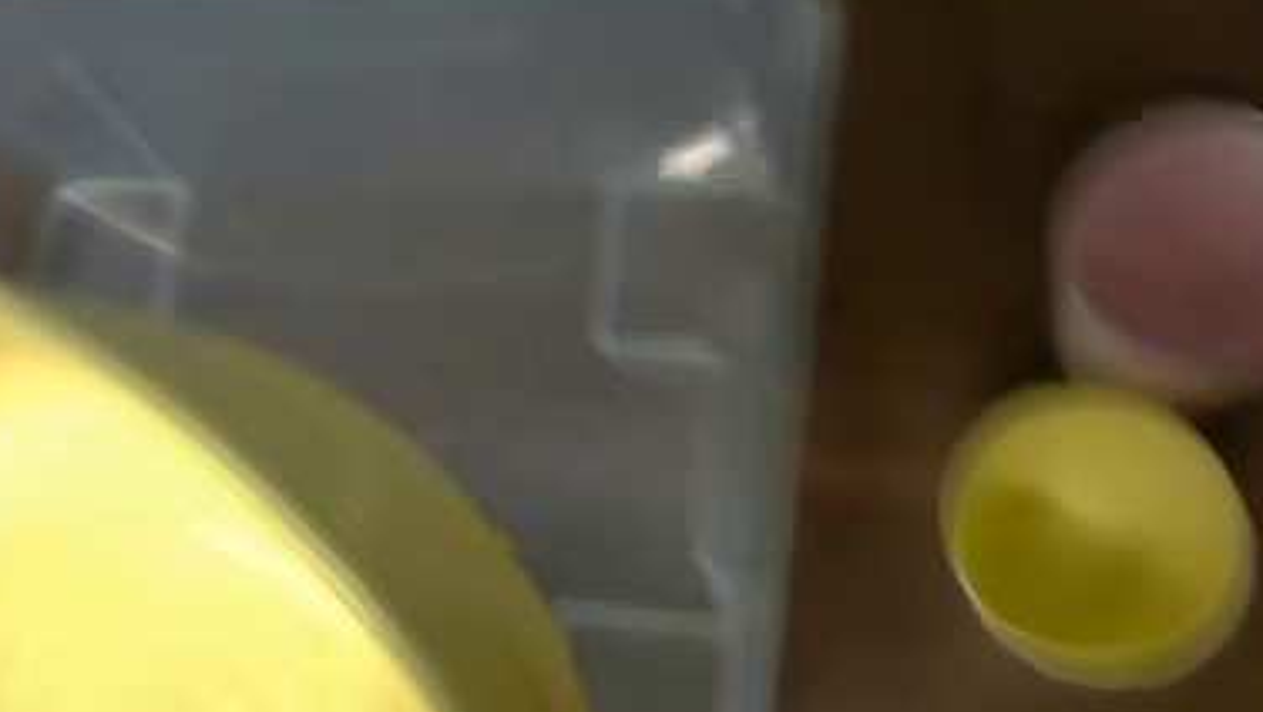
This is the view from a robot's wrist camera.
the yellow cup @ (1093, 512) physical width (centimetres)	7.8
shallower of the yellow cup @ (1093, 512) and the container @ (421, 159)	yellow cup
